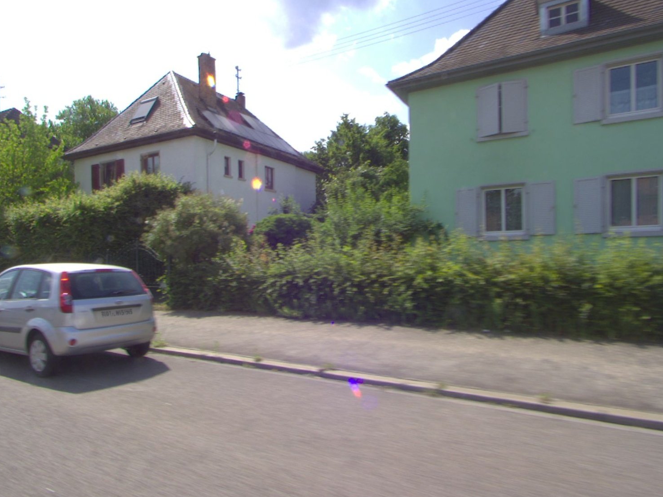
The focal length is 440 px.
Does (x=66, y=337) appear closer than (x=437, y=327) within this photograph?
Yes

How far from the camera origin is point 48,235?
1521cm

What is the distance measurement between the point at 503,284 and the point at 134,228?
1329cm

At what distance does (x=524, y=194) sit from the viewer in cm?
1379

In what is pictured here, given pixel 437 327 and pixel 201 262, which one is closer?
pixel 437 327

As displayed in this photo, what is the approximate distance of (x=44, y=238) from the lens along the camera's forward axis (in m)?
14.7

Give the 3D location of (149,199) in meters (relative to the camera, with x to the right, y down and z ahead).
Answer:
(-7.26, -1.90, 17.13)

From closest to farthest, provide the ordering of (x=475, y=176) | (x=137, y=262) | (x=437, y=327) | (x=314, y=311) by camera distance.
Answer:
1. (x=437, y=327)
2. (x=314, y=311)
3. (x=475, y=176)
4. (x=137, y=262)

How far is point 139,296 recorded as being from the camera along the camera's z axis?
6323 millimetres

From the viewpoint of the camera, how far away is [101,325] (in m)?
5.71

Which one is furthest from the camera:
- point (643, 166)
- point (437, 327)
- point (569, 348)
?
point (643, 166)

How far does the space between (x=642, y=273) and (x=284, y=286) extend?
22.7ft

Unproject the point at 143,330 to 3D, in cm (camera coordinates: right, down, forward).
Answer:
(-277, 116, 627)

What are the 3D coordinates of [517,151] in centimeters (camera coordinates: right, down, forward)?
(554, -278, 1371)

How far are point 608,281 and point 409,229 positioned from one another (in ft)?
23.4

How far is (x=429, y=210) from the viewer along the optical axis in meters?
14.9

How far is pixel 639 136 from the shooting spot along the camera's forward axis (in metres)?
12.4

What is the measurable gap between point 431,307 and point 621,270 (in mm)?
3273

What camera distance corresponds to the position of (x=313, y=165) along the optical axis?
93.5 ft

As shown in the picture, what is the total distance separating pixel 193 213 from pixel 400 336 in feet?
24.2

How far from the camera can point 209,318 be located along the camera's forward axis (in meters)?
10.5

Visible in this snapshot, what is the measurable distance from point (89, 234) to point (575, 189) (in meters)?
15.3

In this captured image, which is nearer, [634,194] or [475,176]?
[634,194]
